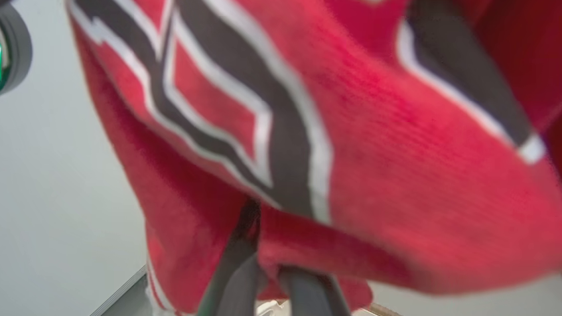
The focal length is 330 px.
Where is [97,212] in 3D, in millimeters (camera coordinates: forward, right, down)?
(494, -292, 86)

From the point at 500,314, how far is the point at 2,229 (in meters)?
0.72

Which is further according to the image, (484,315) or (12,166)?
(484,315)

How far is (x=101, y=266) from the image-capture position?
20.56 inches

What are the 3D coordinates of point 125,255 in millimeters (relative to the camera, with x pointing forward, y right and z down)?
(554, -277, 173)

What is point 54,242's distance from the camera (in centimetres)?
45.3

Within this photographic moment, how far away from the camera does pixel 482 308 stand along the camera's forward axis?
502 mm

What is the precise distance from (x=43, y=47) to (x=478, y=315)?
2.345ft

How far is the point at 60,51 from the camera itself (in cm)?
40.3

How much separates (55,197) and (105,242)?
0.391 ft

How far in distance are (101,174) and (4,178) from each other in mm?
126

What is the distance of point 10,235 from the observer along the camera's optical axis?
0.40 metres

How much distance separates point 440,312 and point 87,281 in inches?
22.40

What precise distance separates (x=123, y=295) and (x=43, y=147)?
0.36 meters

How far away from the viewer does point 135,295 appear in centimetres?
62.9

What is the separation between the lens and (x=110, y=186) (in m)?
0.50

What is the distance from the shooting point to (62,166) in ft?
1.43

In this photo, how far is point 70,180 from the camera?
1.477 feet

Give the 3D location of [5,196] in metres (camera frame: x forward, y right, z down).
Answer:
(0.390, -0.356, 0.049)
